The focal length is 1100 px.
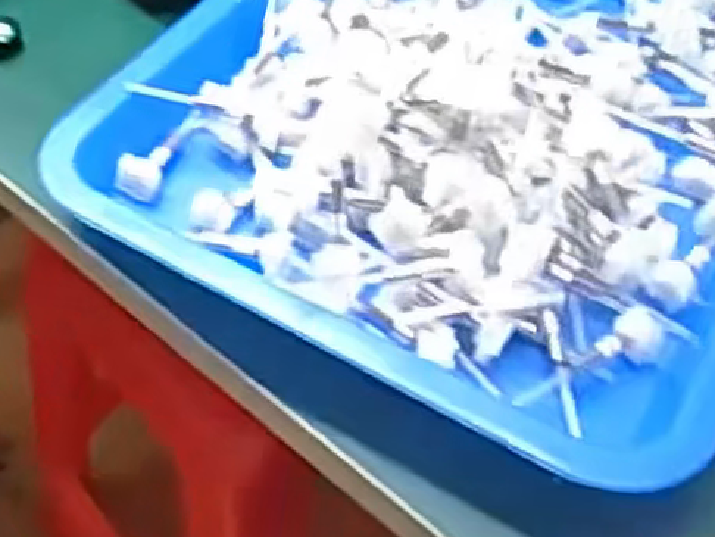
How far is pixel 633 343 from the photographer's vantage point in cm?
39.1

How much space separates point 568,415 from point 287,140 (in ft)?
0.521

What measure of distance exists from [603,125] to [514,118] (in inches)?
1.43

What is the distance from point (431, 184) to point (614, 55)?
0.407ft

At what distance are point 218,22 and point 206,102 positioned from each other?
4.7 cm

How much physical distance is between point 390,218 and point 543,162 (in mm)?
64

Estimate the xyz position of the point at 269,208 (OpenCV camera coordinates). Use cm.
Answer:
(-3.4, -2.4, 42.3)

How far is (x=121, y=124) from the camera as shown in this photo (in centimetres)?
44.8

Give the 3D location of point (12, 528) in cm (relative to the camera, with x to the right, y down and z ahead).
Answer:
(-43.5, 32.7, 138.0)

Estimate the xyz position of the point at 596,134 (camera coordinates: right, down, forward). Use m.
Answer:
(0.090, -0.051, 0.425)

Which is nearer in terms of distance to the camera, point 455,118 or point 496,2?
point 455,118

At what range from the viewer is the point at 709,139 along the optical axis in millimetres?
452

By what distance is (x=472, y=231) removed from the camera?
39.9 cm

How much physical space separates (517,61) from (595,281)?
10.6 centimetres

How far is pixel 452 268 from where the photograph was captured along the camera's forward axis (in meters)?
0.389

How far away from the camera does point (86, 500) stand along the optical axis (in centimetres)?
93.9

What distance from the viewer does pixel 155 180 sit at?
0.431 m

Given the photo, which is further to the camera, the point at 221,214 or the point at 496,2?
the point at 496,2

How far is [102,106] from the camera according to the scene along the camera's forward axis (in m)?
0.429

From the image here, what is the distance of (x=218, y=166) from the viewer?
1.473ft
